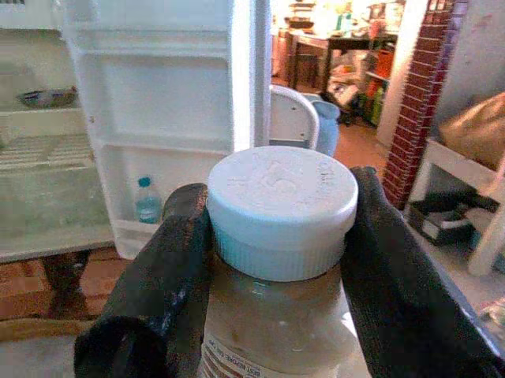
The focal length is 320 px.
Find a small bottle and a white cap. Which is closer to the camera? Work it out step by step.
Small bottle: at (147, 200), depth ≈ 82.5 cm
White cap: at (281, 202), depth ≈ 7.1 cm
Depths: 7.1 < 82.5
Closer: white cap
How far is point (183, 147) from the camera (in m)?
0.704
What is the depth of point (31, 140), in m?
1.068
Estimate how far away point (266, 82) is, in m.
0.671
